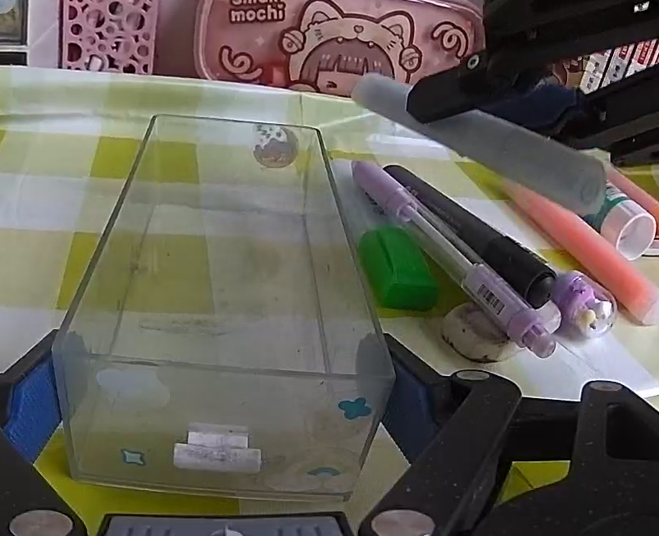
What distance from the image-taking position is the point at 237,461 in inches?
4.89

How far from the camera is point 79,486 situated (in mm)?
126

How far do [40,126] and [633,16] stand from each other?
310mm

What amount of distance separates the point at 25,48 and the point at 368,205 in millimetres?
213

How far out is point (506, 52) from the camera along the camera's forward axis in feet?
0.534

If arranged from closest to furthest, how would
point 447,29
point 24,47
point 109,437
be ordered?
point 109,437 → point 24,47 → point 447,29

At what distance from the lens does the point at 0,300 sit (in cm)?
19.4

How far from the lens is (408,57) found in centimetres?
43.5

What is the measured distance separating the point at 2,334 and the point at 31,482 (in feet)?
0.442

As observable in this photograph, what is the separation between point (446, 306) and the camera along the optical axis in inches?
9.65

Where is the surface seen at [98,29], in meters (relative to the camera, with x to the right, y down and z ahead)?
(-0.162, -0.169, 0.392)

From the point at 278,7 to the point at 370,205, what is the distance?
0.179 meters

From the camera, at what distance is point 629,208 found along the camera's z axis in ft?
1.008

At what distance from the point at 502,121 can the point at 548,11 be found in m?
0.061

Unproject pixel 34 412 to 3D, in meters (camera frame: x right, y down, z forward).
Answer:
(-0.054, 0.028, 0.103)

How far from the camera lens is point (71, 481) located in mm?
126

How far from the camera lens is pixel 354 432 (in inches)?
4.91

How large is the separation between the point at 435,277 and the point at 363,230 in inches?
1.68

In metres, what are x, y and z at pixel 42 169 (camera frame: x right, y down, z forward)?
(-0.146, -0.049, 0.286)

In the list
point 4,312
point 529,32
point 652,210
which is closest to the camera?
point 529,32

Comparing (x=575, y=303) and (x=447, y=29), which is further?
(x=447, y=29)

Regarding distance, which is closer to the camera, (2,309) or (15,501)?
(15,501)

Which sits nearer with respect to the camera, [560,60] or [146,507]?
[146,507]
